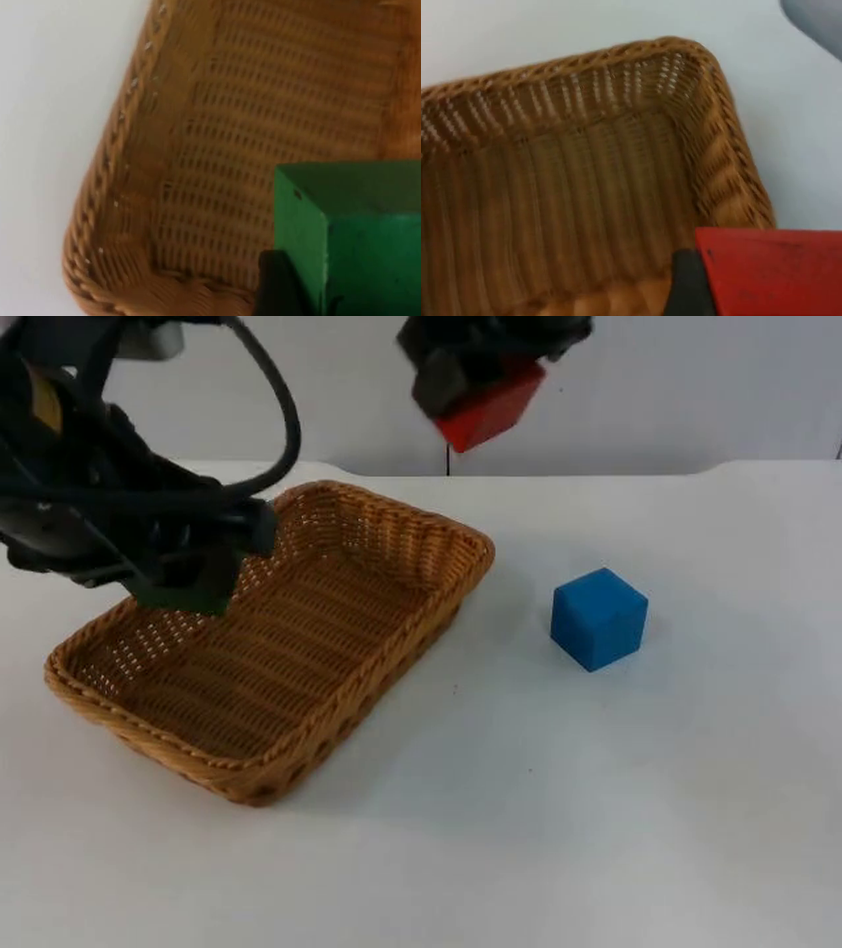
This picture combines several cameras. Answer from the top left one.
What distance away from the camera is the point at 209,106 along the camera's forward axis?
0.28 metres

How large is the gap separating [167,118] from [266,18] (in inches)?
4.28

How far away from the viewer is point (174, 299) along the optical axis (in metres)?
0.23

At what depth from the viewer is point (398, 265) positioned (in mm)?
81

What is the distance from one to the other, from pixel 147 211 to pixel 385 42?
204 mm

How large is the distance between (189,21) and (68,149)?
0.12 m

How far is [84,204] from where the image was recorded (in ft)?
0.70

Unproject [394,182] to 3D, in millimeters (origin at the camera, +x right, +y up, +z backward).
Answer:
(43, -6, -99)

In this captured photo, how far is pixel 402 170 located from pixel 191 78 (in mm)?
194

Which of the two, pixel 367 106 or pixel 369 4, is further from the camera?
pixel 369 4

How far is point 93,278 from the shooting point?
208 mm

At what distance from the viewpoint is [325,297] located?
8.3 cm

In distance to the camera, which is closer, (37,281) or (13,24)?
(37,281)

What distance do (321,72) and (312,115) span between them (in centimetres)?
3.3

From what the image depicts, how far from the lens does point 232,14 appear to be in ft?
1.00

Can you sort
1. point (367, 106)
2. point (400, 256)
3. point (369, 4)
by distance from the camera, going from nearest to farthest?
point (400, 256), point (367, 106), point (369, 4)

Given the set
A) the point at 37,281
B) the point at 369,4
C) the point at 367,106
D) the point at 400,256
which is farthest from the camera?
the point at 369,4

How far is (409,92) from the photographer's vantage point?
0.28m

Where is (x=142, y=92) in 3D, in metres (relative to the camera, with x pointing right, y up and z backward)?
(-0.038, 0.036, -0.231)

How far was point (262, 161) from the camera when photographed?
27.5 centimetres

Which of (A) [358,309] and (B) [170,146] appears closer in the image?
(A) [358,309]

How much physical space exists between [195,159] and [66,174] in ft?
0.29

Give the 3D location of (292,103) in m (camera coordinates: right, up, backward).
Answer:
(0.056, 0.037, -0.287)
